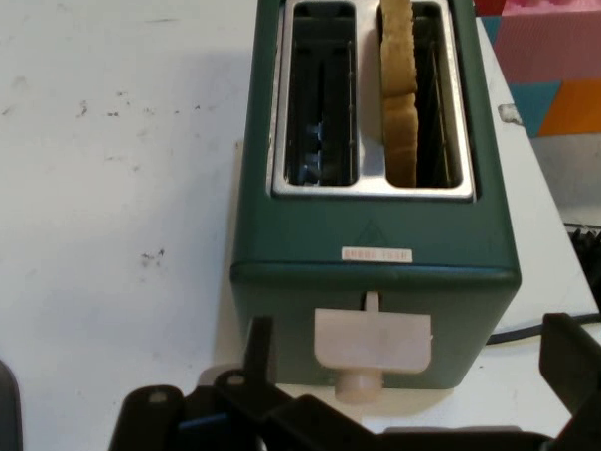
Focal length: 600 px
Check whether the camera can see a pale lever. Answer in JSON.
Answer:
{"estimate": true}
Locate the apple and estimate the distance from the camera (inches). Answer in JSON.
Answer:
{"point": null, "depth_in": null}
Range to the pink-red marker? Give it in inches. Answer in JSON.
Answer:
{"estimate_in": null}
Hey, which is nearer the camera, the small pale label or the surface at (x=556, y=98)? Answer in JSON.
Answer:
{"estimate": "small pale label"}
